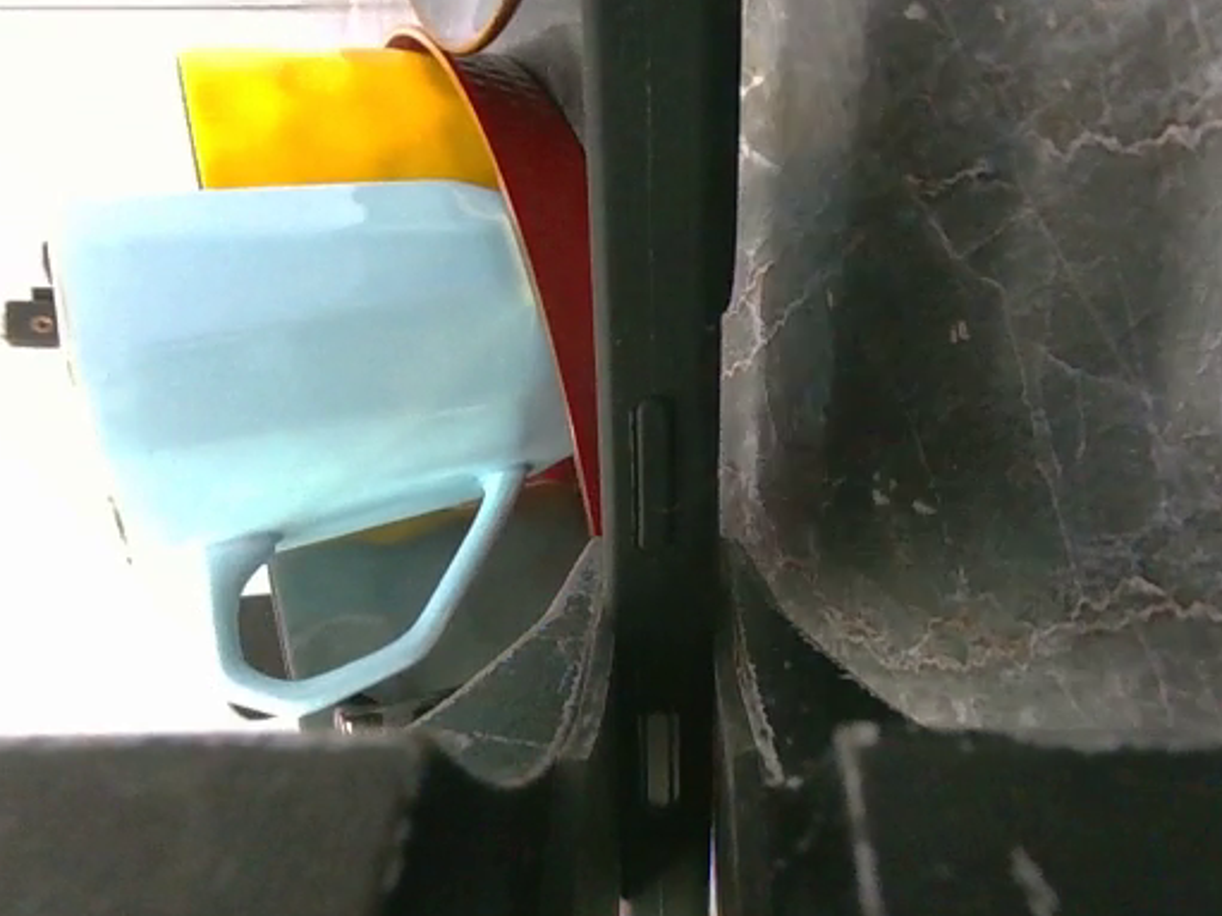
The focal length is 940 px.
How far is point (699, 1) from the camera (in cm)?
7.3
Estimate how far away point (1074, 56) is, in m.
0.100
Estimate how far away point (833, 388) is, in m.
0.155
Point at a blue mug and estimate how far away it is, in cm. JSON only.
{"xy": [314, 362], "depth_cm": 18.2}
